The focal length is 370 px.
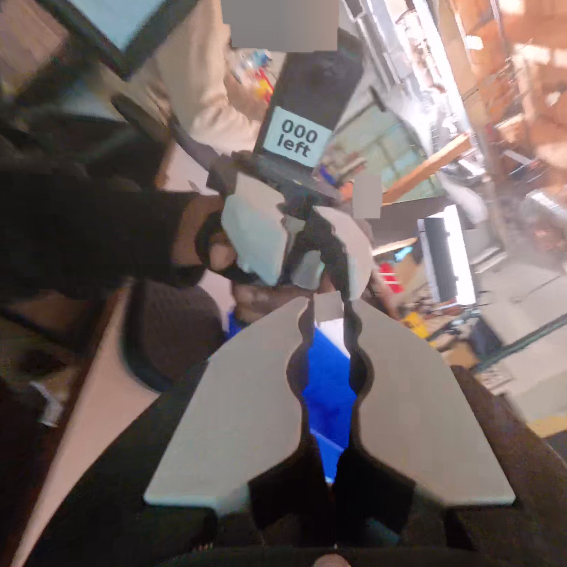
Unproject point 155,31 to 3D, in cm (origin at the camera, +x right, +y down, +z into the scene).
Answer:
(-14.1, -28.6, 49.9)

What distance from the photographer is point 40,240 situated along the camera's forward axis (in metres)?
0.321

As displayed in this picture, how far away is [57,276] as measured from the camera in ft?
1.099

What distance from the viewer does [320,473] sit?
0.234 m

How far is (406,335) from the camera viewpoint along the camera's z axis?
0.102 meters

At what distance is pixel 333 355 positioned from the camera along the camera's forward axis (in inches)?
22.46

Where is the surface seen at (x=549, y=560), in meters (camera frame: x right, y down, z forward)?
(0.040, 0.042, 0.045)

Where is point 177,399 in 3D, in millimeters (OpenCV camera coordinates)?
(-23, 28, 85)

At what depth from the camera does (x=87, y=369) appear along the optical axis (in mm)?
332

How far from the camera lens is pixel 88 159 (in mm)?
1017

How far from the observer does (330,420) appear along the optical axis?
61.9 centimetres

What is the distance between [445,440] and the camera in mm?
67
